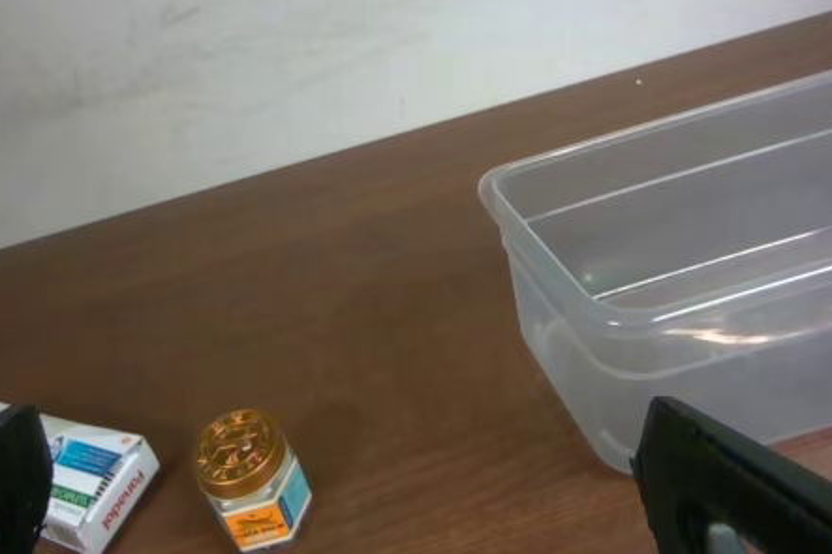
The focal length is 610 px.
If I widen the canvas only on the side where the jar lies relative to the gripper, do I extend the right or left edge?
left
Swinging the camera left or right: which one points it more away from the box at pixel (104, 459)?
right
